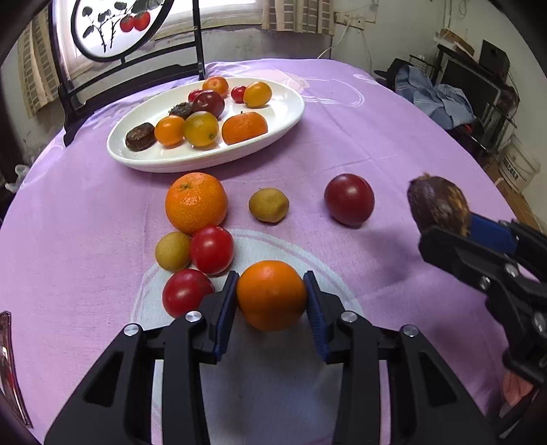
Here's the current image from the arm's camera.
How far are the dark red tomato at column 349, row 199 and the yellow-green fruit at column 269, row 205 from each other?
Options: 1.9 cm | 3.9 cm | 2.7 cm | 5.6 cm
5.6 cm

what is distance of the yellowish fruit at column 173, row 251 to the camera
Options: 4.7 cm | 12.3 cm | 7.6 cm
12.3 cm

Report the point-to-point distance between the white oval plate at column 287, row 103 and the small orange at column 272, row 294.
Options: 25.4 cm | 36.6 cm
25.4 cm

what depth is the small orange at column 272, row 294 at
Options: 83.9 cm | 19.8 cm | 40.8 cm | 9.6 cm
9.6 cm

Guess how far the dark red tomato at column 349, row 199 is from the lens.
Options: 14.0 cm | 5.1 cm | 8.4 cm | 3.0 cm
14.0 cm

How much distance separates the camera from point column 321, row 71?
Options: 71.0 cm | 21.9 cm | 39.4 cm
39.4 cm

